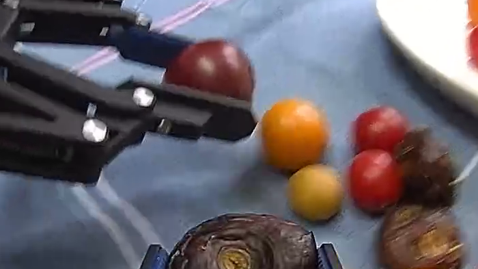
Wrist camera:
Input: The red tomato located at column 374, row 178: how wide? Round it. Say it as you would aloud.
Output: three centimetres
Input: I'm wondering how far the blue cloth located at column 306, row 3 is from the red tomato located at column 374, row 178. Round it. Say it as you would aloud.
Output: twenty-one centimetres
Input: Between the blue cloth and the red tomato located at column 374, row 178, which is nearer the lens?
Output: the red tomato
